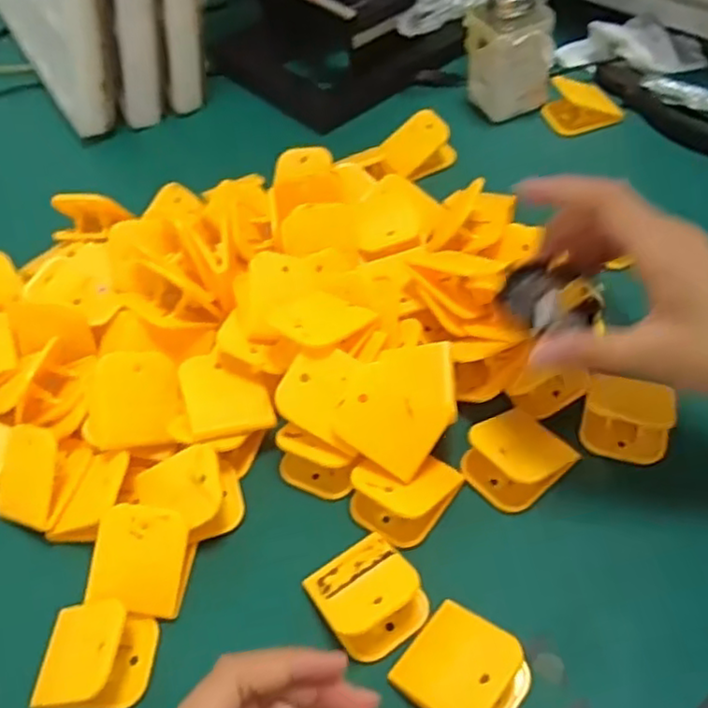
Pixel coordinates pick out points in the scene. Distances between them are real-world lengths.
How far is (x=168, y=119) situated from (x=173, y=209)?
17.3 centimetres

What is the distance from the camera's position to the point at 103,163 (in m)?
0.671

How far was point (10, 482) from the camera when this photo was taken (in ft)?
1.294

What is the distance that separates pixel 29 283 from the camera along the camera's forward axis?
0.477 m

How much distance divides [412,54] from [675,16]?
236mm

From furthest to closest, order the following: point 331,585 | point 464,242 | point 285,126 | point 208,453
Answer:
point 285,126 → point 464,242 → point 208,453 → point 331,585

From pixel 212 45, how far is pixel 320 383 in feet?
1.517

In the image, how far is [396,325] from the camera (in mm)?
408

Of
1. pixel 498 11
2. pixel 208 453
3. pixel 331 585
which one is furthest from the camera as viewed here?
pixel 498 11

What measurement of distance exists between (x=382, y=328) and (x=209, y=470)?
130mm

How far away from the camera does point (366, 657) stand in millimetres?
319

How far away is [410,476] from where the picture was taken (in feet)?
1.161

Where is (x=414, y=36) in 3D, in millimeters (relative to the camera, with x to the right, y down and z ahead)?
(55, -276, 605)

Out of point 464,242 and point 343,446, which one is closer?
point 343,446

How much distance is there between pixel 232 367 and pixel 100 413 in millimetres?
80

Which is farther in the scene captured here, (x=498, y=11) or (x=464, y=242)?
(x=498, y=11)

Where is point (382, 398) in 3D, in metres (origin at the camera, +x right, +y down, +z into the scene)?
(0.016, 0.025, 0.355)

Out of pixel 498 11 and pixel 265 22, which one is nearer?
pixel 498 11

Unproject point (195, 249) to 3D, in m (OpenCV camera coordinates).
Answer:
(-0.097, -0.063, 0.423)

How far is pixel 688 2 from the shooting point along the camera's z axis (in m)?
0.593

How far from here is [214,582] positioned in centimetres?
36.0

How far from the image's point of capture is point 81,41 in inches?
23.19

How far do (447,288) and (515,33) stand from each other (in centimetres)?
24.8
